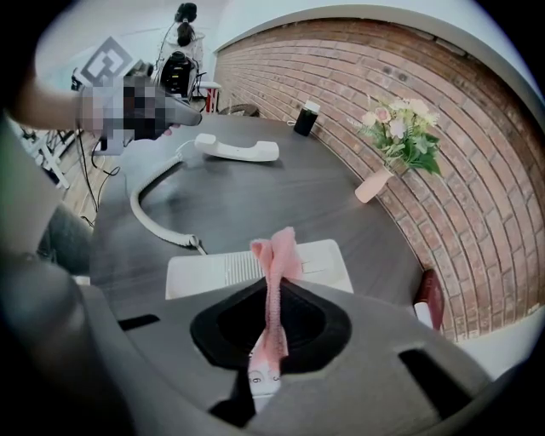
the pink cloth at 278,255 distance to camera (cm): 10.8
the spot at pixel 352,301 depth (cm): 6.2
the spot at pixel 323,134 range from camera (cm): 57.4
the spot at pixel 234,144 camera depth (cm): 33.8
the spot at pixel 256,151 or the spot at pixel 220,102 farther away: spot at pixel 220,102
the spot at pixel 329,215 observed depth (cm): 28.5
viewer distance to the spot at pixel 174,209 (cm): 18.0
